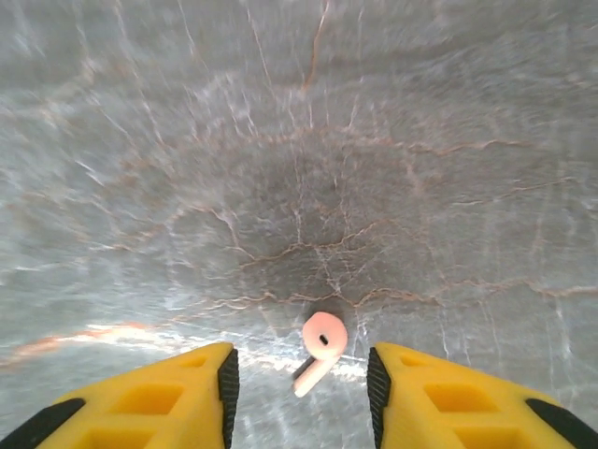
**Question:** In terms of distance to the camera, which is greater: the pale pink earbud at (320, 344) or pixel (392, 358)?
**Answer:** The pale pink earbud at (320, 344).

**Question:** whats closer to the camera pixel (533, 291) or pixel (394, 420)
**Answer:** Pixel (394, 420).

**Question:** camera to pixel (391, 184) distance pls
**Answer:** 13.1cm.

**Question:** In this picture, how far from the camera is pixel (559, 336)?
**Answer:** 13.5cm.

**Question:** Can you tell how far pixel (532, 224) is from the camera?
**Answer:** 13.1cm.

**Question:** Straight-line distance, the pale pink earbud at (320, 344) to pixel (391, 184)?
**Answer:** 6.1cm.

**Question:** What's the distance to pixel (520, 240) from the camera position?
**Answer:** 13.2cm.

